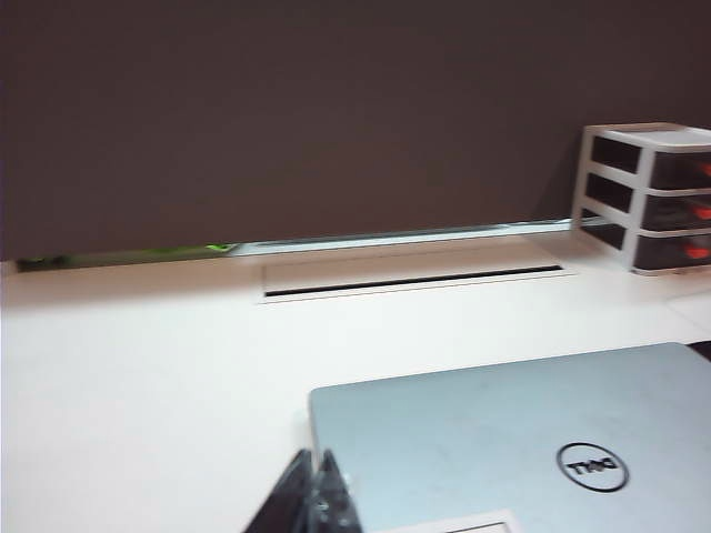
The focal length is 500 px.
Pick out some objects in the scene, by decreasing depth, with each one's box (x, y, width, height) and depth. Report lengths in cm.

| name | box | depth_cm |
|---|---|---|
| white plastic drawer unit | [572, 123, 139, 151] | 59.2 |
| silver dell laptop | [310, 343, 401, 190] | 32.5 |

